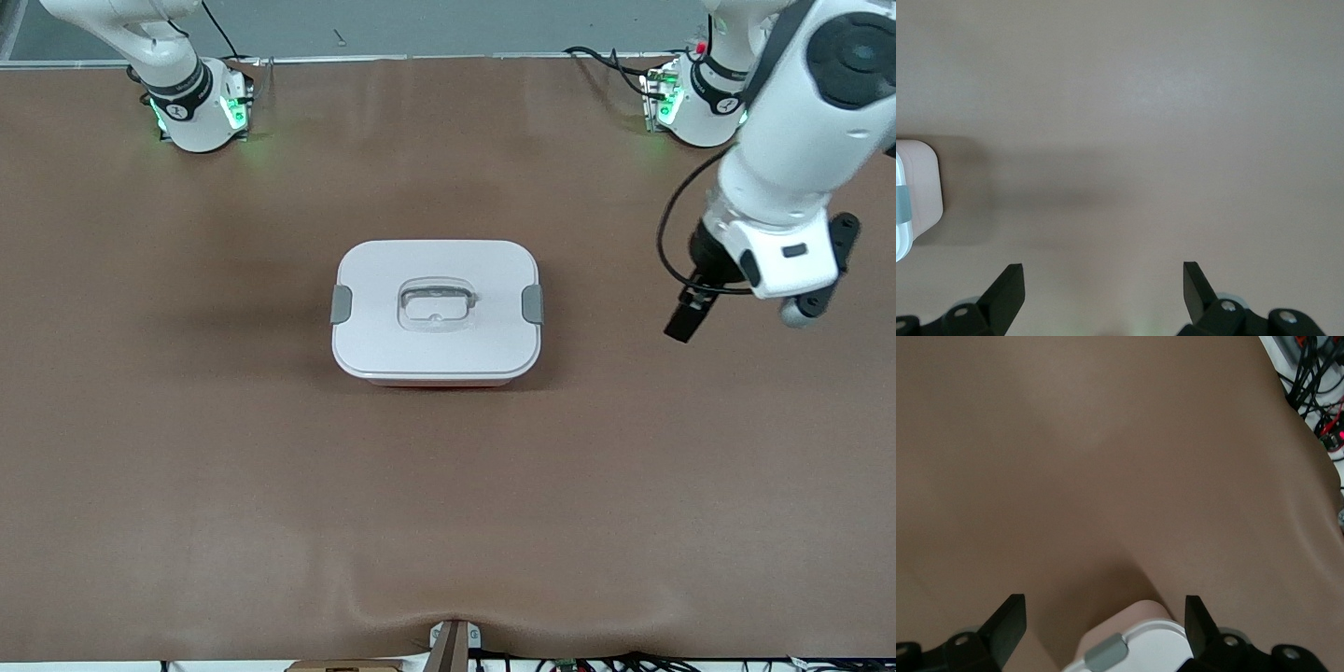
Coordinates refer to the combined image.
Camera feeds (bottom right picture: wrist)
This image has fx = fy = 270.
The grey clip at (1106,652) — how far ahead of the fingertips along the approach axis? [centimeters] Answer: 21.1 cm
